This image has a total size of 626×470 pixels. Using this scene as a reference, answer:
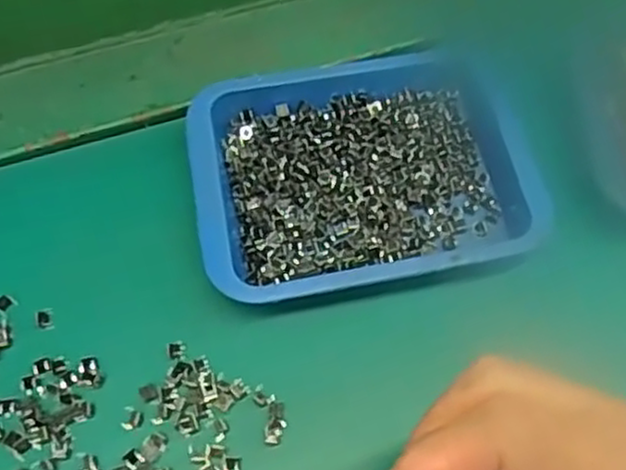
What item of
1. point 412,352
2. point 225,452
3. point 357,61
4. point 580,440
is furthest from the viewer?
point 357,61

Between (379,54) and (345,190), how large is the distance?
0.086 meters

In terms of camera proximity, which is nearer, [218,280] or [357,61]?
[218,280]

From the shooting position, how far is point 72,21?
414 millimetres

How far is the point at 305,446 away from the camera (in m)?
0.309

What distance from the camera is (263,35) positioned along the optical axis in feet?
1.260

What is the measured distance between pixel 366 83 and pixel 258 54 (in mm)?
59

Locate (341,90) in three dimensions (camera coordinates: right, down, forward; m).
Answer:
(0.015, -0.074, 0.369)

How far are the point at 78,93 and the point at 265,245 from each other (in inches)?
5.13

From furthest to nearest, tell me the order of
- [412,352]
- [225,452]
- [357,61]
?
[357,61]
[412,352]
[225,452]

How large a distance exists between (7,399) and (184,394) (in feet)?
0.239

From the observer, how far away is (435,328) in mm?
341

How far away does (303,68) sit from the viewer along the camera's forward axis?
37.8 cm

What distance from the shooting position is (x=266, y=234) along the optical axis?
1.110 ft

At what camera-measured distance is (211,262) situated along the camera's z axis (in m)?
0.316

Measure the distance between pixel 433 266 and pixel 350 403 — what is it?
0.071 meters

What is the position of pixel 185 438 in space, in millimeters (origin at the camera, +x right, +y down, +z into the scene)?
(-52, 83, 304)

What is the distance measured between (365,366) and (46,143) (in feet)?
0.622

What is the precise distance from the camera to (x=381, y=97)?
372mm

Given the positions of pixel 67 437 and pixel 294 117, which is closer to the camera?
pixel 67 437

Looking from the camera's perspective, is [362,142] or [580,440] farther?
[362,142]

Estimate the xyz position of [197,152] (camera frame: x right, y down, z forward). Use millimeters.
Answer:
(-54, -39, 343)

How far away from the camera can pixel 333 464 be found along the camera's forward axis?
0.307 meters
